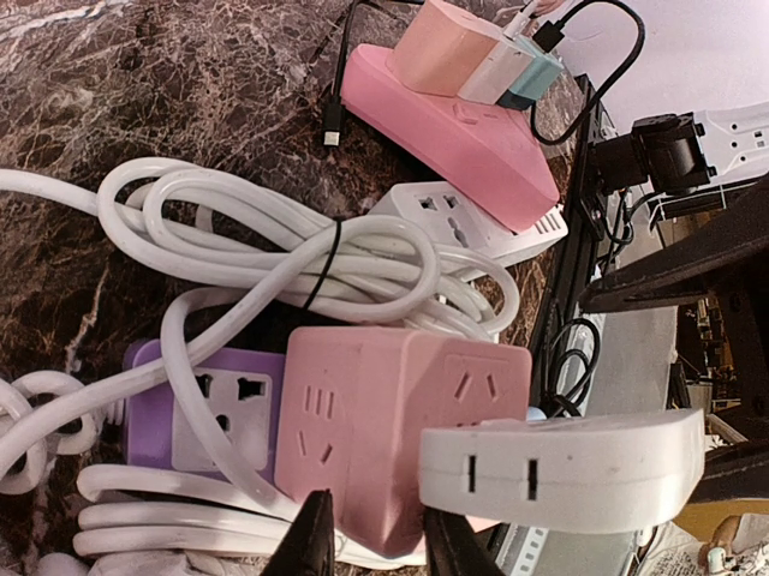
can u tell if the white plug near [436, 207] is left or right of gripper
right

What distance along the pointing axis separates the jaws from the white plug near [436, 207]? Give it in cm.
13.3

